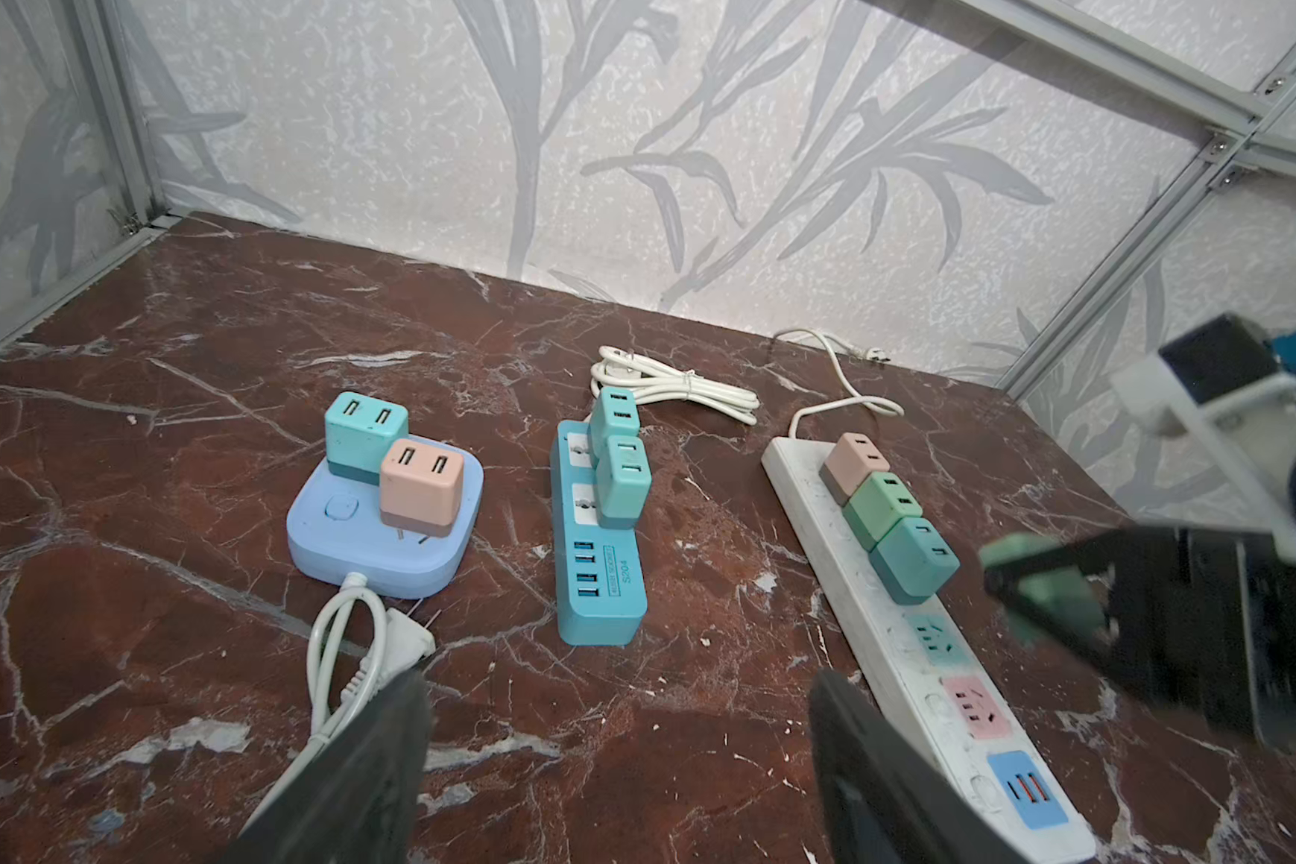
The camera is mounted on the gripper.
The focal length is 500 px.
1. If a printer prints this photo starting from its bottom edge, which of the white power strip or the teal plug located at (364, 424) gets printed first?
the white power strip
2. To lose sight of the teal plug as quickly as possible by panning, which way should the camera go, right or left?
right
3. Which half of the photo could be discarded by mistake without losing the white power strip, right or left?
left
4. If this photo were flipped horizontally, which side of the white power strip would the teal plug appear on, left or right?
right
